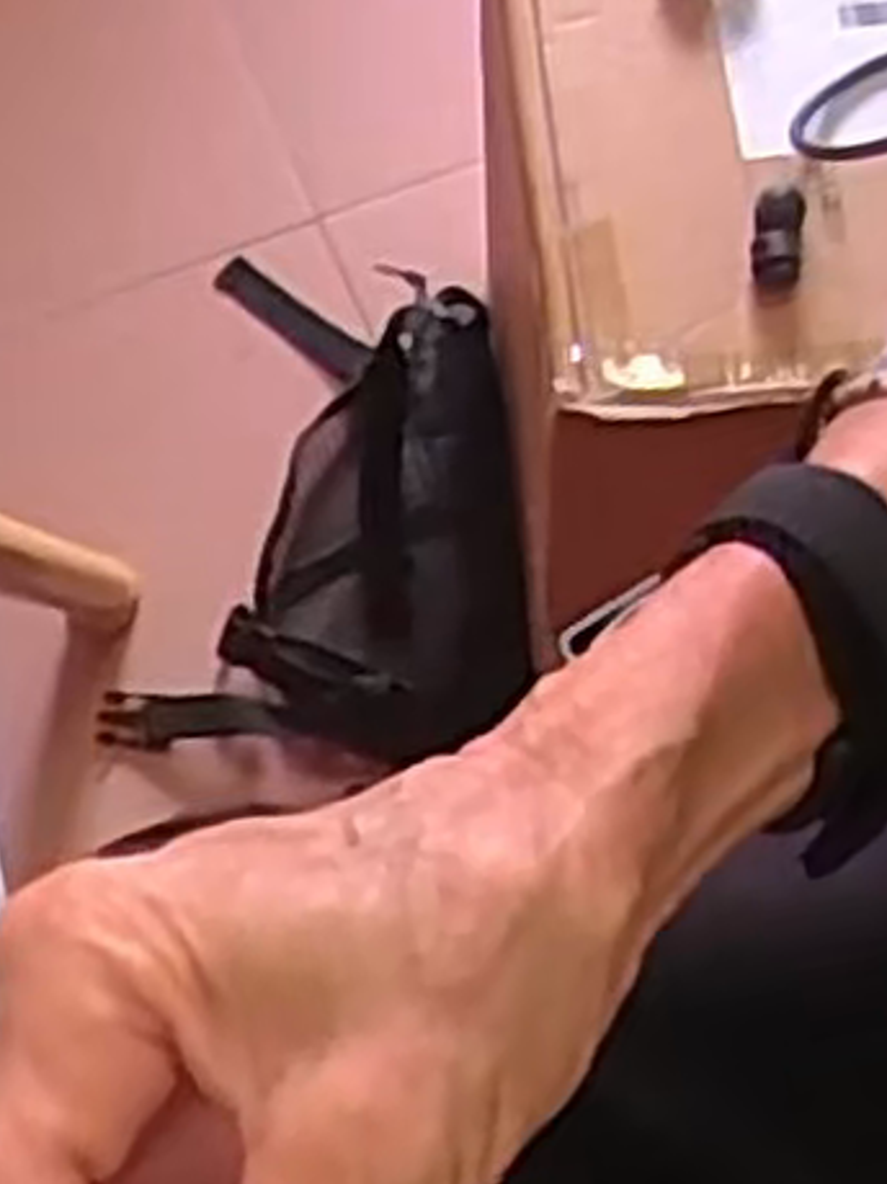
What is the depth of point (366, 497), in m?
0.99
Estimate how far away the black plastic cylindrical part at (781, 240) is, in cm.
65.6
